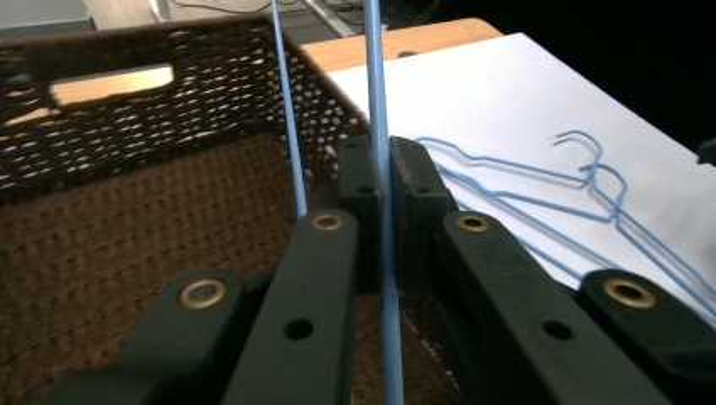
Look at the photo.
Estimate the distance from the camera to pixel (444, 34). Measure in inches. Reply in plain English.

Seen from the camera, pixel (444, 34) lies at a depth of 25.8 inches.

Estimate the distance from the camera to pixel (115, 19). Measure in inches. Reply in plain English.

Seen from the camera, pixel (115, 19) lies at a depth of 58.8 inches.

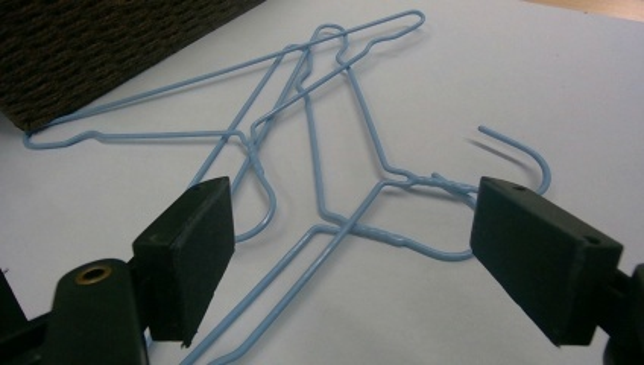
Estimate the distance from the camera to pixel (192, 216). Measure in inches. Reply in plain English.

Seen from the camera, pixel (192, 216) lies at a depth of 3.0 inches.

Estimate the distance from the camera to pixel (249, 184). Measure in inches. Reply in plain English.

Seen from the camera, pixel (249, 184) lies at a depth of 9.3 inches.

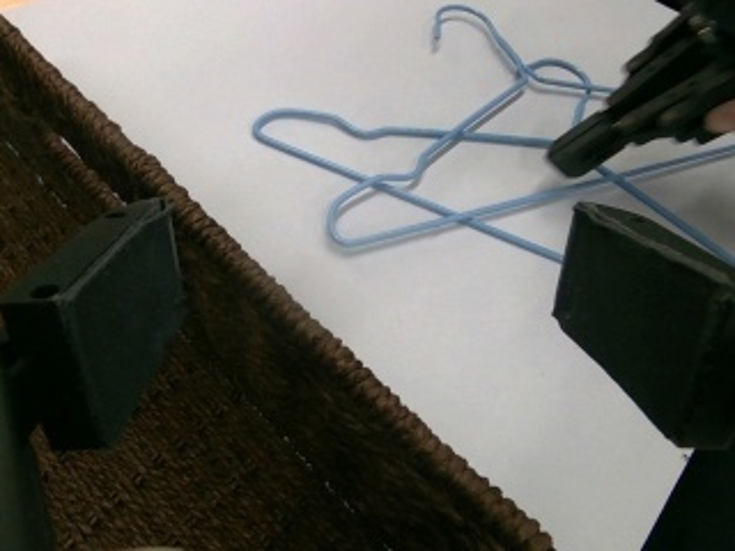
Estimate the distance from the camera to pixel (228, 430). Measure in inches. Reply in plain English.

Seen from the camera, pixel (228, 430) lies at a depth of 8.4 inches.

Estimate the distance from the camera to pixel (125, 382). Measure in inches. Reply in plain English.

Seen from the camera, pixel (125, 382) lies at a depth of 3.1 inches.

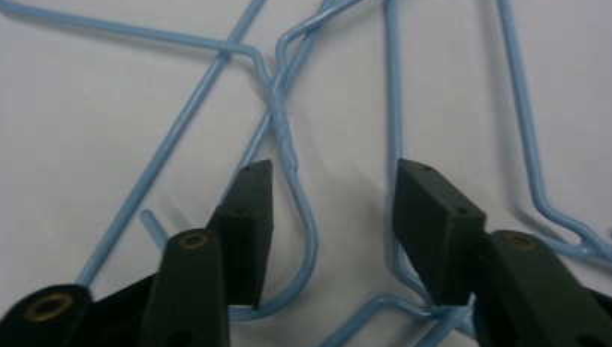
Estimate the distance from the camera to pixel (337, 17). Measure in inches. Reply in plain English.

Seen from the camera, pixel (337, 17) lies at a depth of 5.6 inches.

Estimate the distance from the camera to pixel (445, 8). Measure in inches. Reply in plain English.

Seen from the camera, pixel (445, 8) lies at a depth of 5.5 inches.

